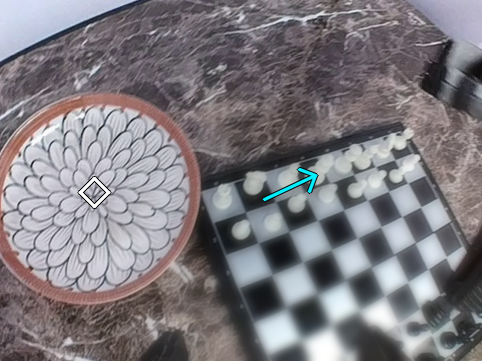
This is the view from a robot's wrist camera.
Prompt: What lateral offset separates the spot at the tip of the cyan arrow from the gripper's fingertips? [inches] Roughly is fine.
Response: Right: 2 inches.

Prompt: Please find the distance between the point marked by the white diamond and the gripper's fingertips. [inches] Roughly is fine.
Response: 11 inches.

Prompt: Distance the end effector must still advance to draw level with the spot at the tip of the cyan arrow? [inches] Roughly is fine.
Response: 10 inches.

